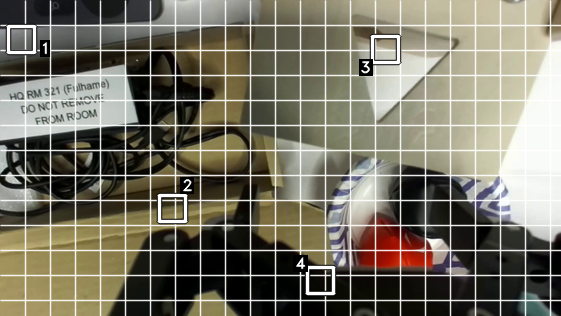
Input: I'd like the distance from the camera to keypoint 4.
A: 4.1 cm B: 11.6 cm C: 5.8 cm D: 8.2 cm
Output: D
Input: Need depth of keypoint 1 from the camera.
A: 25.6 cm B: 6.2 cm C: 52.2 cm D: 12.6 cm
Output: A
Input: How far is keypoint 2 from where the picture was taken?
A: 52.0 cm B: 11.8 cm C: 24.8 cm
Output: C
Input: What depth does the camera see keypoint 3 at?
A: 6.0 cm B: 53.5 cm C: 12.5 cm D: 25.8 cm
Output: D
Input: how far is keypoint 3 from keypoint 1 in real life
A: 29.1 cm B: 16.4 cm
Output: A
